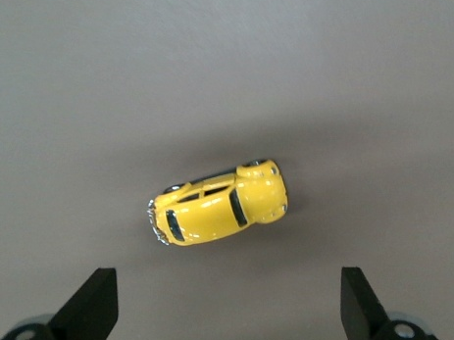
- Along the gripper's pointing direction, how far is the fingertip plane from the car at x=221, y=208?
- Approximately 113 millimeters
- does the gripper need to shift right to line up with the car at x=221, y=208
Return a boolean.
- False
